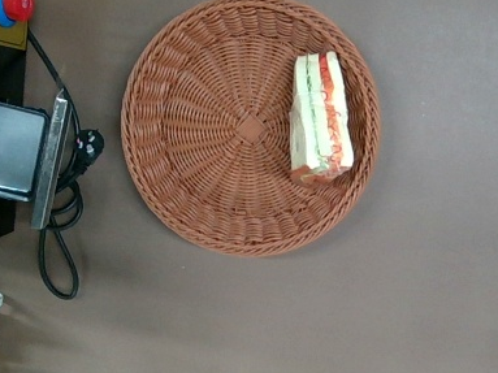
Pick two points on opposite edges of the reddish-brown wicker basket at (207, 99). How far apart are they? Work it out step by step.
Physical size ≈ 29.2 cm
Opposite edges: (121, 124), (379, 124)
Size in the image = 379 - 121 = 258 px
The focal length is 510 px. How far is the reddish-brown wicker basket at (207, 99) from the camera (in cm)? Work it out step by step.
Distance = focal length × physical size / size in the image = 510 × 29.2 / 258 = 57.7 cm
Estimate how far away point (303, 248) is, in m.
0.654
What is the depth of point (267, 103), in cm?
60.1
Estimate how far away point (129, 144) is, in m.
0.582
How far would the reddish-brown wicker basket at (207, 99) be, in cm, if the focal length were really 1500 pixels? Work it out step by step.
Distance = focal length × physical size / size in the image = 1500 × 29.2 / 258 = 169.8 cm
